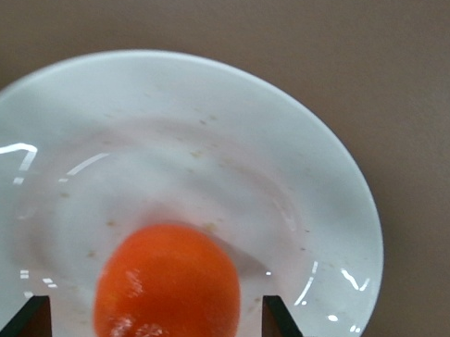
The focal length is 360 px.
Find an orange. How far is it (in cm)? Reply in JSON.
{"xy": [168, 302], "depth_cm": 16.0}
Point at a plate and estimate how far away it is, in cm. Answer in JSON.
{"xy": [107, 144], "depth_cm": 18.1}
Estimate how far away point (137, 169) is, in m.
0.19
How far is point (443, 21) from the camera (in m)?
0.16
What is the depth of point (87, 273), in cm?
22.0
